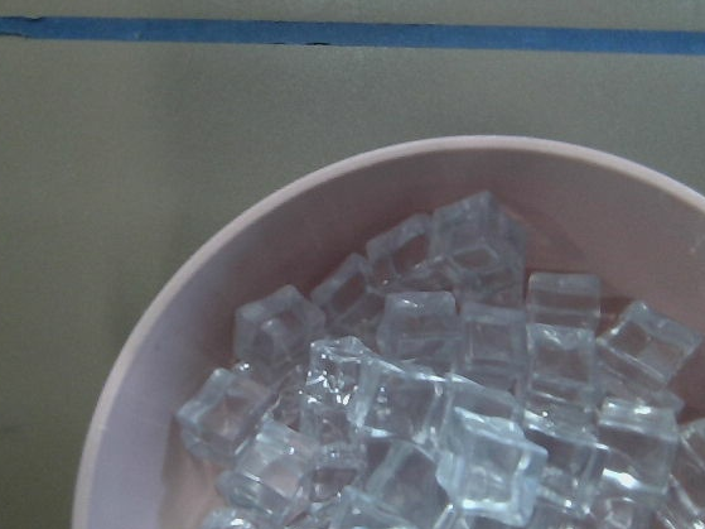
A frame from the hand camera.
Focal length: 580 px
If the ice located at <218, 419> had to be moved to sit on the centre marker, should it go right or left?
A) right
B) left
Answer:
A
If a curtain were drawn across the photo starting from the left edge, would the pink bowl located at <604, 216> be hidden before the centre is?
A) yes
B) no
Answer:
B
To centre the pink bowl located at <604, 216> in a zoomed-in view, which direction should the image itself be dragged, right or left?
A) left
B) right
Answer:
A
